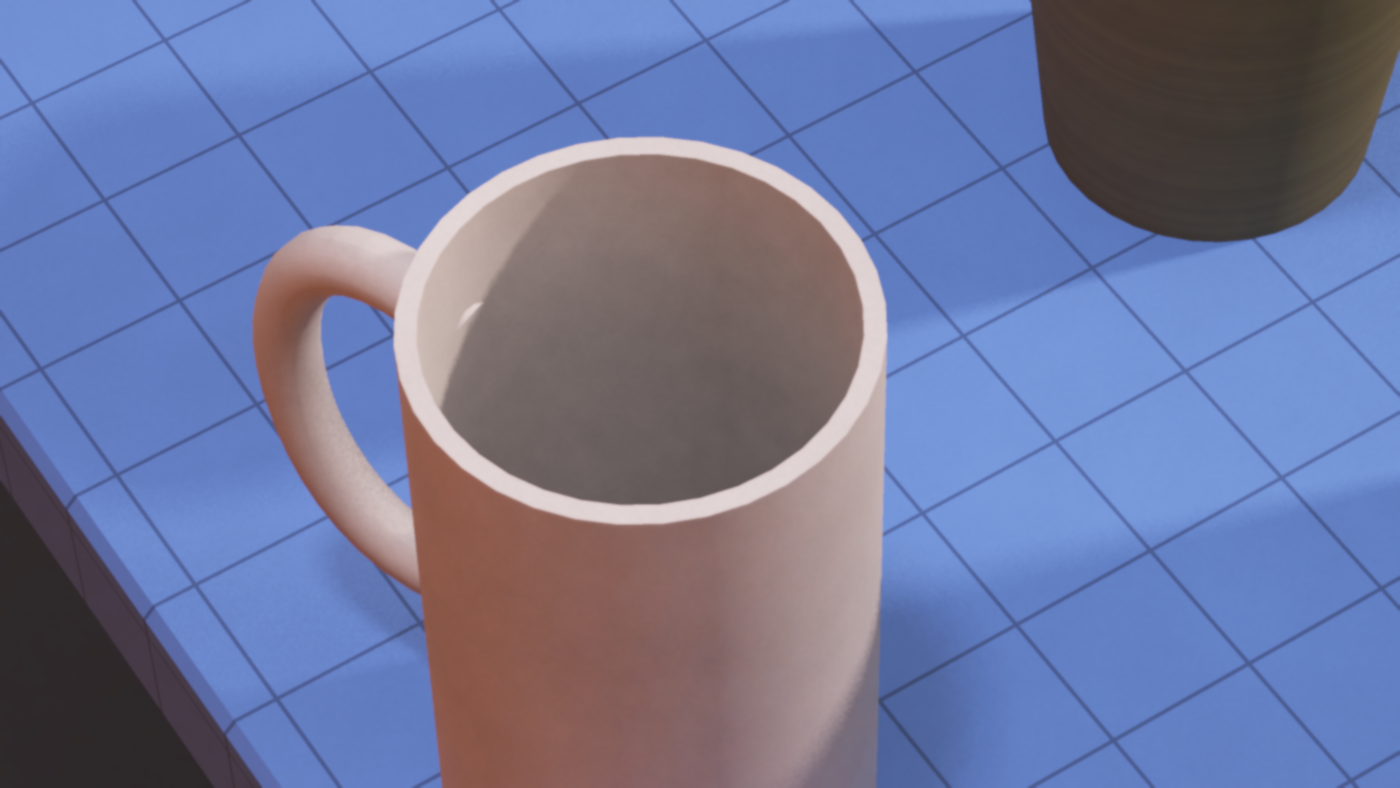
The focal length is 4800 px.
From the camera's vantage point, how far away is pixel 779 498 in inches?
24.60

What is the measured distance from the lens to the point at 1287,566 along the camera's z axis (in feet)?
2.469

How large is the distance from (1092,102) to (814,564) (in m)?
0.156

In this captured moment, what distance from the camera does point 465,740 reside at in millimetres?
685

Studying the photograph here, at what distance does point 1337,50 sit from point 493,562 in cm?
18.8

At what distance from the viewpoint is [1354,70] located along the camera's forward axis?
2.499 feet

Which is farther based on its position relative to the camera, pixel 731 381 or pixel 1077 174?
pixel 1077 174

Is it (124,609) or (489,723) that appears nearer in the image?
(489,723)

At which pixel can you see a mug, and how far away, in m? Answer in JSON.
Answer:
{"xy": [618, 394], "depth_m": 0.700}

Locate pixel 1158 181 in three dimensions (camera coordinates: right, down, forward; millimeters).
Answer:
(75, -35, 781)

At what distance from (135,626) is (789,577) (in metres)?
0.158

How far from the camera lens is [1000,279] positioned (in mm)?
789

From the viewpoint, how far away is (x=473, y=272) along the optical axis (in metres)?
0.660

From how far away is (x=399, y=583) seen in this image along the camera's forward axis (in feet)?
2.472

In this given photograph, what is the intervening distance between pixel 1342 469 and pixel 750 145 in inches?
4.59

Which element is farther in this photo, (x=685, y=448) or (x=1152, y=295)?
(x=1152, y=295)

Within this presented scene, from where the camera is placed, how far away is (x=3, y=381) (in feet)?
2.557

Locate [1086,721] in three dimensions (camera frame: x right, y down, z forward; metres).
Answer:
(0.059, 0.050, 0.736)
